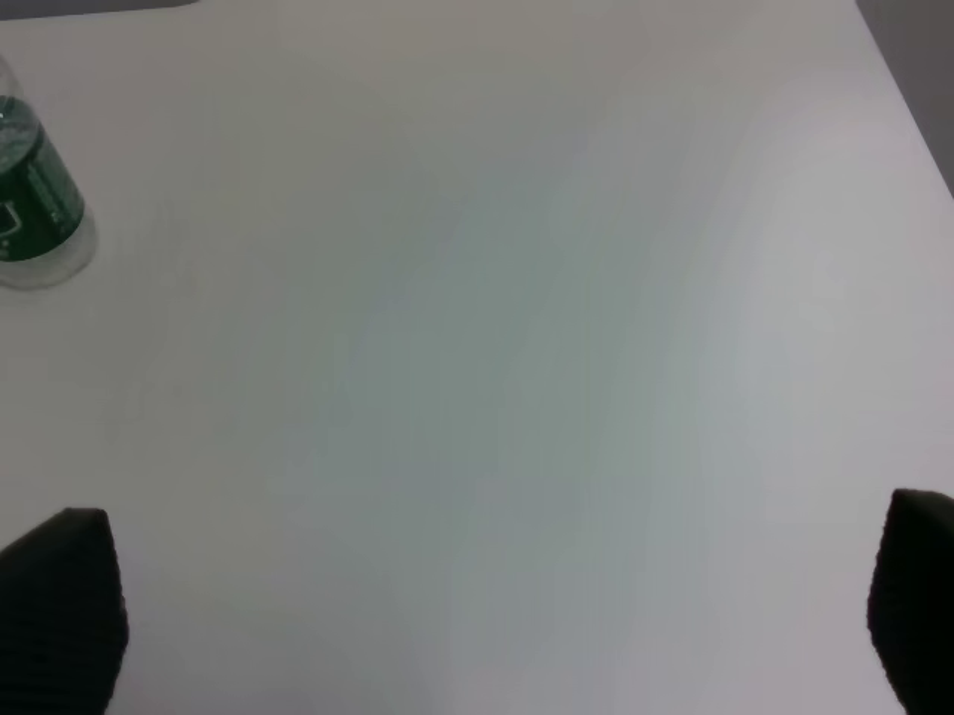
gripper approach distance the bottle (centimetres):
26.0
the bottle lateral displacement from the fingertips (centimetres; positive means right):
-17.5
